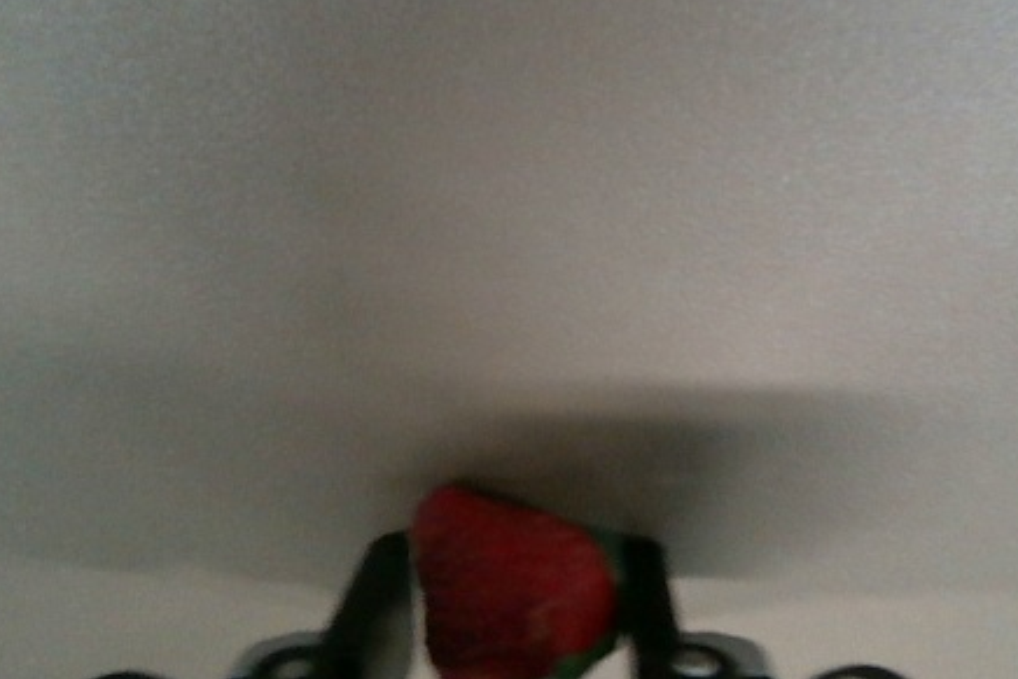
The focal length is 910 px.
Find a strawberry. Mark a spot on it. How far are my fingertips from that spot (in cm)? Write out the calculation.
Where the fingertips would meet: pixel (513, 586), depth ≈ 16.4 cm
Strawberry: pixel (517, 582), depth ≈ 13.5 cm
Forward = object depth − fingertip depth = 13.5 − 16.4 = -2.9 cm
Right of the fingertips ≈ 0.2 cm
Down from the fingertips ≈ -1.1 cm
Total distance = √(forward² + right² + down²) = √((-2.9)² + 0.2² + (-1.1)²) = 3.1 cm
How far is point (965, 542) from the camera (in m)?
0.152
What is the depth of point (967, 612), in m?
0.161
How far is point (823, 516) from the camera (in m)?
0.150
